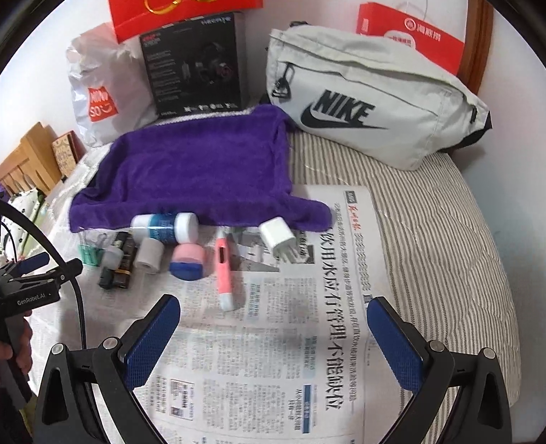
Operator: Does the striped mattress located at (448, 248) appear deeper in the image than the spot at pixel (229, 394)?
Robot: yes
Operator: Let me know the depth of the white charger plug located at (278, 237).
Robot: 21.7 centimetres.
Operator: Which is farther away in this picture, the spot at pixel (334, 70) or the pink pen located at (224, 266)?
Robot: The spot at pixel (334, 70) is the more distant one.
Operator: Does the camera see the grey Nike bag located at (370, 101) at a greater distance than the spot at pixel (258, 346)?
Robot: yes
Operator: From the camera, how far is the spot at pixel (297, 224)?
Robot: Depth: 24.3 centimetres.
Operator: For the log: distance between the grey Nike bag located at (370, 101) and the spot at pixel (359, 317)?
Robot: roughly 29.0 centimetres
